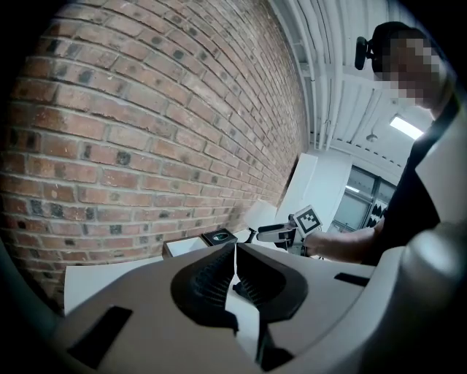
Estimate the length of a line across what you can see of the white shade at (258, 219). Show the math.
Actual size ≈ 20.2 cm
Edges: (251, 228), (271, 204)
Size in the image = √((271 − 251)² + (228 − 204)²) = 31 px
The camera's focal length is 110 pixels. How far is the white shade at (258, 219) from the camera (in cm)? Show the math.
Depth = focal length × actual size / size in the image = 110 × 20.2 / 31 = 71.7 cm
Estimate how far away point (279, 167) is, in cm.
117.8
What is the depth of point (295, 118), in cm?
108.9
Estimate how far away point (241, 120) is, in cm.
50.0
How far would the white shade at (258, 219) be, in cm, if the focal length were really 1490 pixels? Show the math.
Depth = focal length × actual size / size in the image = 1490 × 20.2 / 31 = 970.9 cm
